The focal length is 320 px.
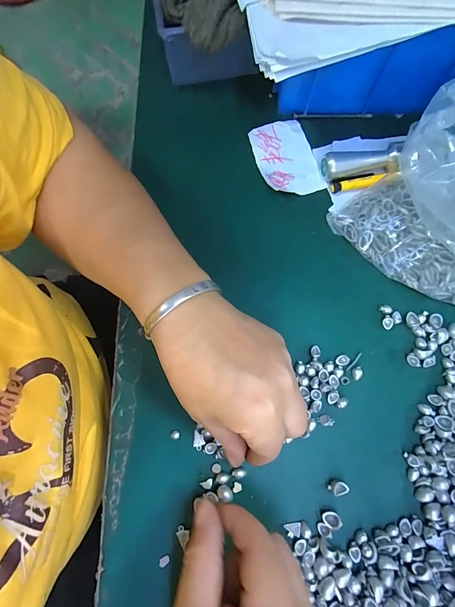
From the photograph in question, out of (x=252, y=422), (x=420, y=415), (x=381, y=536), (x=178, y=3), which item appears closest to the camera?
(x=252, y=422)

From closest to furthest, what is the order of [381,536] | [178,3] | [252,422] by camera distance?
[252,422] < [381,536] < [178,3]

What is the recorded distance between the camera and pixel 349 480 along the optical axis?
228mm

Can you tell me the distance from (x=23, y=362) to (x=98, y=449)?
0.118 m

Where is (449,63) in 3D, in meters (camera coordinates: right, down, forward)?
(0.173, -0.187, 0.253)

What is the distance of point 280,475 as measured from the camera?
0.751 feet

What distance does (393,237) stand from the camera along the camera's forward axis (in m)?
0.255

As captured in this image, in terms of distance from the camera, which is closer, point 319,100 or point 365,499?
point 365,499

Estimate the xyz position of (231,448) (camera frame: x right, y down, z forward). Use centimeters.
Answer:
(0.3, 9.5, 21.0)

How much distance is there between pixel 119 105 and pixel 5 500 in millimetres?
1469

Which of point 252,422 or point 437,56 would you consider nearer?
point 252,422

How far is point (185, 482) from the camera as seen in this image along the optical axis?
226 millimetres

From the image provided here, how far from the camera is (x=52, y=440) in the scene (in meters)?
0.186

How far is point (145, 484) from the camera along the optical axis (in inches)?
8.88

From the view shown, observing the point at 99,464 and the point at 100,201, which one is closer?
the point at 100,201

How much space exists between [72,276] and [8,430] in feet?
0.961

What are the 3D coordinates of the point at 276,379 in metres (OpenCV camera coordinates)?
(0.027, 0.042, 0.177)

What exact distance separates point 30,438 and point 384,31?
0.318 meters

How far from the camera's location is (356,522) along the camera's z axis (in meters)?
0.220

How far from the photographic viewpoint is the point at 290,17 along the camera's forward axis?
0.690 feet

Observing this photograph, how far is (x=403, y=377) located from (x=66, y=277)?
0.399 m

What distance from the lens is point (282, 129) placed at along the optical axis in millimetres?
296

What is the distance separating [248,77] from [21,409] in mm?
337
